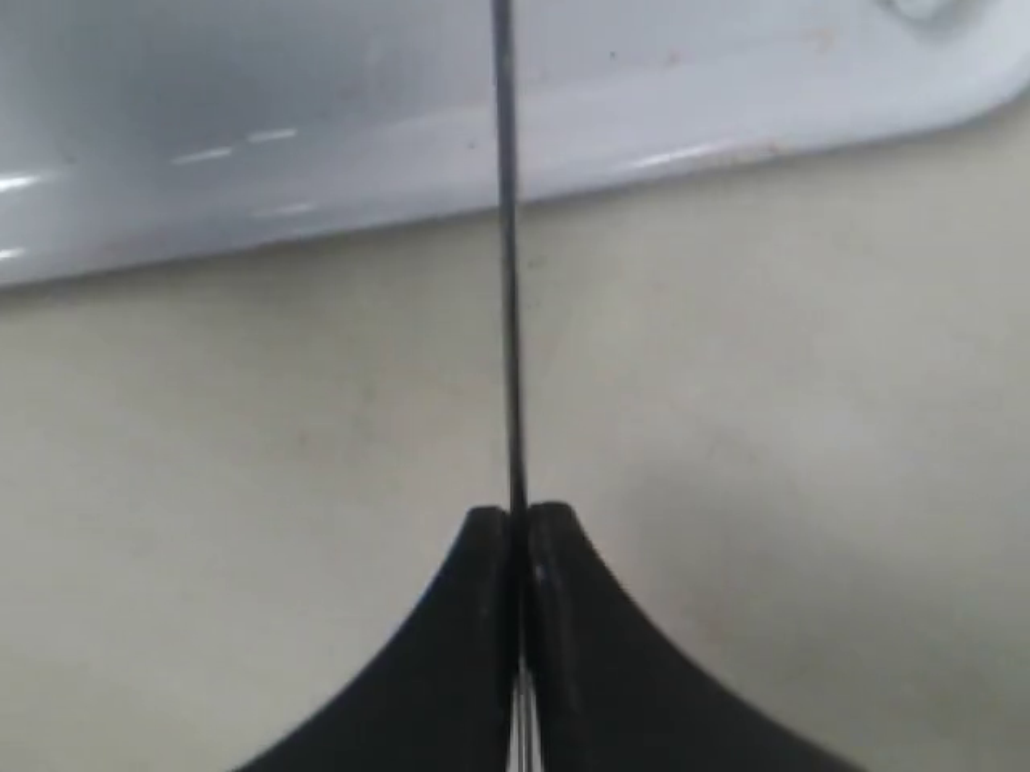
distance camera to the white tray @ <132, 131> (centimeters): 15.9
